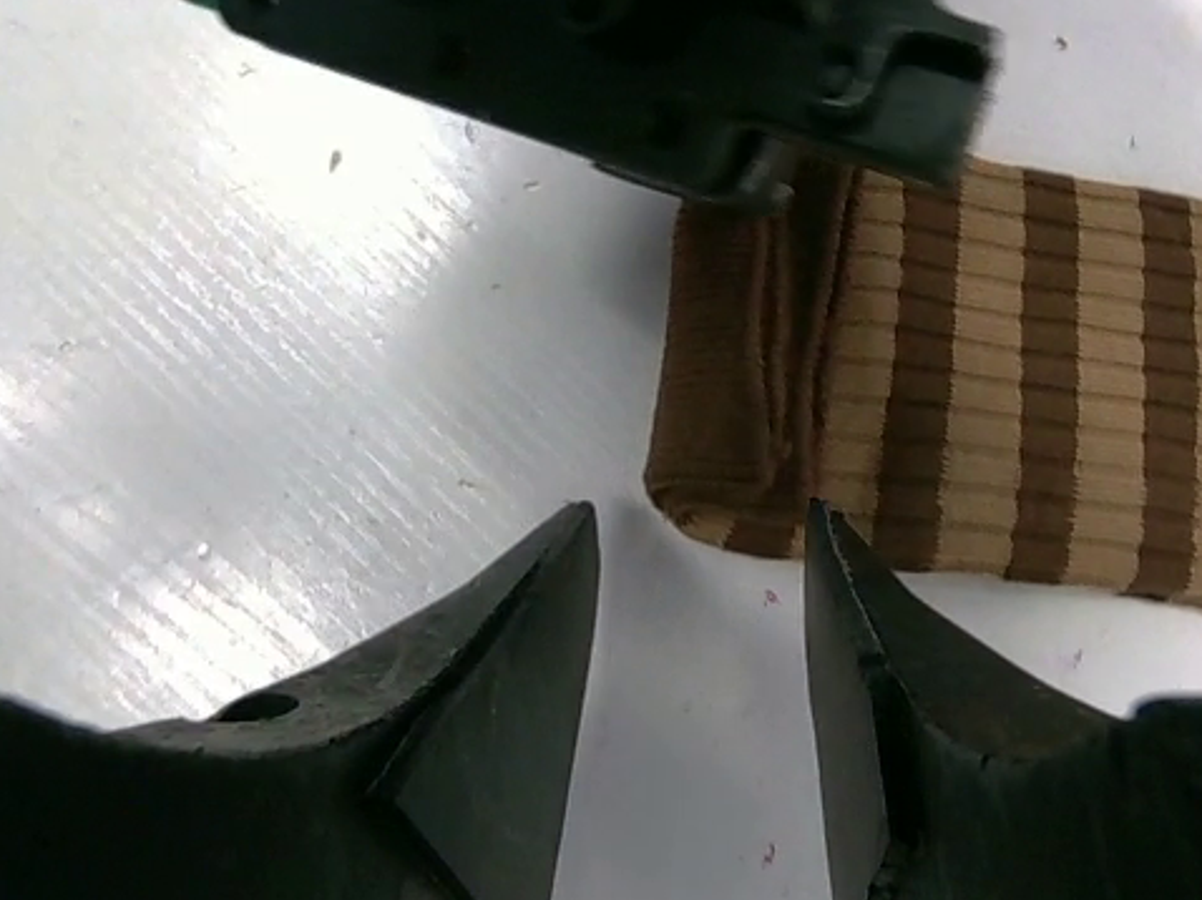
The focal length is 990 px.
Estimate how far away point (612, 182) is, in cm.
18.1
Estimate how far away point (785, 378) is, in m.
0.171
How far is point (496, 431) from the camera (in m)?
0.171
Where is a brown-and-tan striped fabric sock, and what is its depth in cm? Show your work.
Pixel: (1044, 378)
Edge pixels: (1080, 583), (1106, 187)
Size in the image = √((1106 - 1080)² + (583 - 187)²) = 397 px
Physical size ≈ 7.8 cm
Distance = focal length × physical size / size in the image = 990 × 7.8 / 397 = 19.5 cm
